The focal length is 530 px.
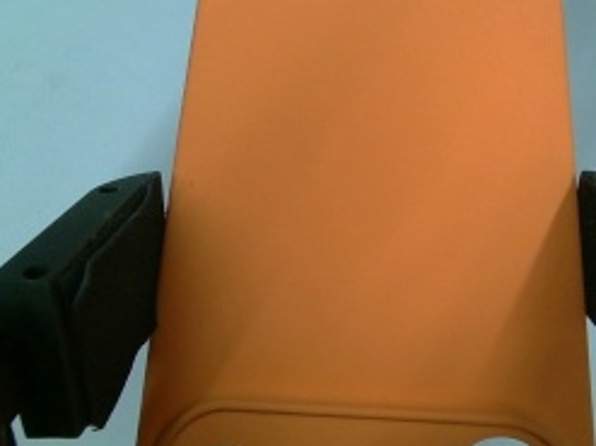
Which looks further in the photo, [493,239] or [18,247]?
[18,247]

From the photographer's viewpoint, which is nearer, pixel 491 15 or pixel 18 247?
pixel 491 15

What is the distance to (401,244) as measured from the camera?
87 millimetres

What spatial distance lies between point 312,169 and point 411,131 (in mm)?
19

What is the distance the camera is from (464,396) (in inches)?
3.15

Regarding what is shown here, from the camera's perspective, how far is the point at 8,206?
231 mm

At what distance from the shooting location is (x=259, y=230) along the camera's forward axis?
8.9 centimetres

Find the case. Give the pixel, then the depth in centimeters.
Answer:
[367, 155], 9.0 centimeters

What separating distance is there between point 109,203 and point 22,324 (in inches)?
0.91

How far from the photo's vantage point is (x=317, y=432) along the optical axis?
3.15 inches

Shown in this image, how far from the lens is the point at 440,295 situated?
0.084 metres

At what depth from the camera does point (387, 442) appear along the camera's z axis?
3.09 inches

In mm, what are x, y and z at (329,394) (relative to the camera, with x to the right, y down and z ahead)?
(5, 27, 82)

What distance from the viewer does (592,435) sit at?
7.8 centimetres

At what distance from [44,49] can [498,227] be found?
0.239m

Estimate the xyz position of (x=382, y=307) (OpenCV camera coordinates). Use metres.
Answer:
(0.014, 0.014, 0.085)

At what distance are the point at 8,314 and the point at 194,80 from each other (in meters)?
0.050
